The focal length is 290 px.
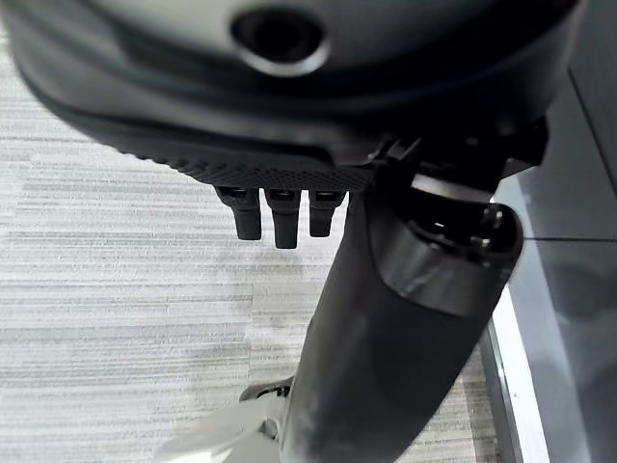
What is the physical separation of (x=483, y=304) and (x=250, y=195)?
96 mm

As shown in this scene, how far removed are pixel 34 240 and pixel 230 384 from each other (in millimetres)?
487

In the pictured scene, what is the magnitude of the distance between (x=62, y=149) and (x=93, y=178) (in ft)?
0.34

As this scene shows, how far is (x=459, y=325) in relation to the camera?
7.6 cm

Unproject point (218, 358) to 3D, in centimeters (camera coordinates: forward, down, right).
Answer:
(56.6, 22.2, -20.0)

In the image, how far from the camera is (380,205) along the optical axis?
76 millimetres

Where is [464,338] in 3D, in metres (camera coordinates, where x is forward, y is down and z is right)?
(0.077, 0.025, 0.037)

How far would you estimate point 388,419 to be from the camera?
0.10 meters

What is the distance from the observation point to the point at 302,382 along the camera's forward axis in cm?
11.2

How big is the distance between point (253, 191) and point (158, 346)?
56.2 cm

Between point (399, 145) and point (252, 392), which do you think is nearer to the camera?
point (399, 145)

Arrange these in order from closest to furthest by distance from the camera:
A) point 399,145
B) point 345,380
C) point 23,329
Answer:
1. point 399,145
2. point 345,380
3. point 23,329

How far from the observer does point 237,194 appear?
4.74 inches

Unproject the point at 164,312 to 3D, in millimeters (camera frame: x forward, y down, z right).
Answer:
(577, 136, -310)

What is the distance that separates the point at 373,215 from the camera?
0.08 m

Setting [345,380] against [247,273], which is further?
[247,273]

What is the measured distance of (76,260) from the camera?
58.3 cm

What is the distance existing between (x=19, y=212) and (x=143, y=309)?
1.083ft

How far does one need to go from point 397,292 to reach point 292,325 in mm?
554

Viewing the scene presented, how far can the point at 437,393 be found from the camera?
0.09 metres

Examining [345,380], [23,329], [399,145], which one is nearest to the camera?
[399,145]

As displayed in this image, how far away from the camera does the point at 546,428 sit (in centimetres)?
45.1

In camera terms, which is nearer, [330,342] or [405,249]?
[405,249]
